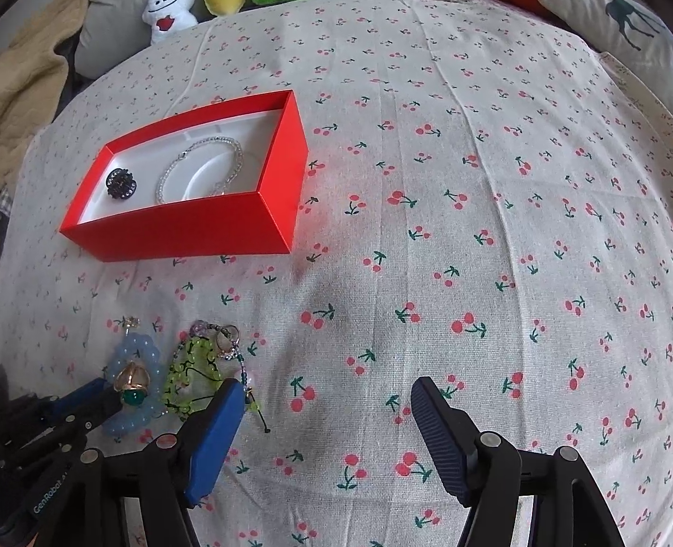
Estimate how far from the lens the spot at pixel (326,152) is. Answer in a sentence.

From where the picture was taken, the spot at pixel (326,152) is about 20.4cm away.

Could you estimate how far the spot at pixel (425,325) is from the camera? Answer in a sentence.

The scene depth at the spot at pixel (425,325) is 14.1cm.

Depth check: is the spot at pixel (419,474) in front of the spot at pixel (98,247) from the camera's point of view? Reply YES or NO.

YES

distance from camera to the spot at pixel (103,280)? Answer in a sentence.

In camera coordinates, the spot at pixel (103,280) has a depth of 18.3cm.

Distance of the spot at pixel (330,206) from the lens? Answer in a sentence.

From the look of it, the spot at pixel (330,206) is 18.1cm from the camera.

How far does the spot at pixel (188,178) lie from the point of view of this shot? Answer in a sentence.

The camera is separated from the spot at pixel (188,178) by 16.8cm.

